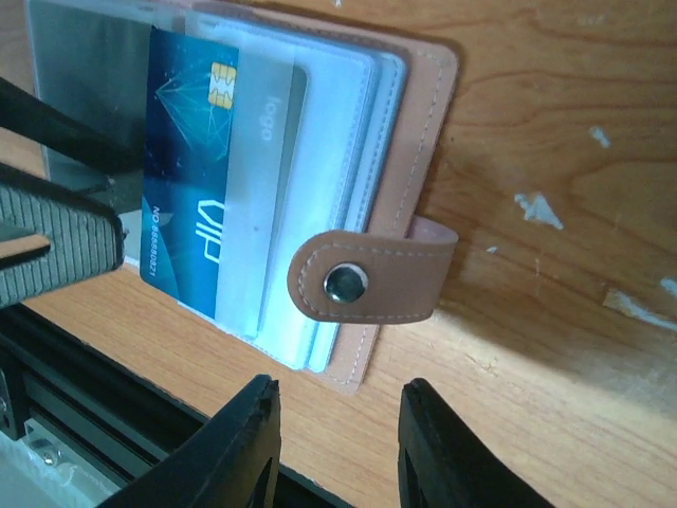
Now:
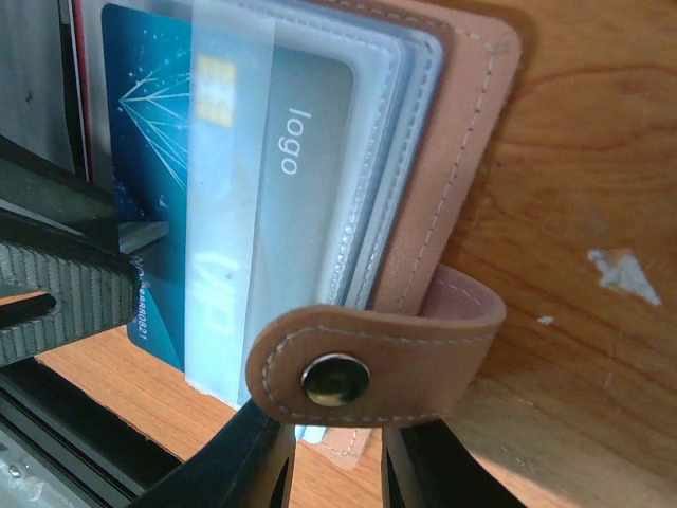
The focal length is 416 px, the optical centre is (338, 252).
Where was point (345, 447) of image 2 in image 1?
[348, 376]
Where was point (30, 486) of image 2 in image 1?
[61, 473]
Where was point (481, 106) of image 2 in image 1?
[436, 100]
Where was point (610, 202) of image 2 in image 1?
[524, 160]
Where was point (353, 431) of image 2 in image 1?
[355, 359]
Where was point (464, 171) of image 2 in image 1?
[427, 145]
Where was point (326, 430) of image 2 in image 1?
[335, 364]
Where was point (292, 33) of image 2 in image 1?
[311, 56]
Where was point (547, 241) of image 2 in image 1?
[487, 191]
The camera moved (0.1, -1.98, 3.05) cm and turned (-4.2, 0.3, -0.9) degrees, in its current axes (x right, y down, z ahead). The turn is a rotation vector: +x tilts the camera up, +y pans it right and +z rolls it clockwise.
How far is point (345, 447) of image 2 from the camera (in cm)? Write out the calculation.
In image 1: (348, 376)
Lens distortion: small
With the camera's turn undone = (348, 376) rotated by (4.2, -0.3, 0.9) degrees = (344, 344)
Disparity in y = 344 − 447 = -103 px
Pixels from centre = 344 − 252 = 92 px
Depth = (focal length × move down − pixels from centre × move ahead) / disparity = (416 × (-1.98) − 92 × 3.05) / (-103) = (-823.68 − 280.6) / (-103) = -1104.28 / (-103) = 10.7 cm
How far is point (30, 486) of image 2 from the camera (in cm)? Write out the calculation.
In image 1: (61, 473)
Lens distortion: small
With the camera's turn undone = (61, 473) rotated by (4.2, -0.3, 0.9) degrees = (64, 432)
Disparity in y = 432 − 486 = -54 px
Pixels from centre = 432 − 252 = 180 px
Depth = (focal length × move down − pixels from centre × move ahead) / disparity = (416 × (-1.98) − 180 × 3.05) / (-54) = (-823.68 − 549) / (-54) = -1372.68 / (-54) = 25.4 cm
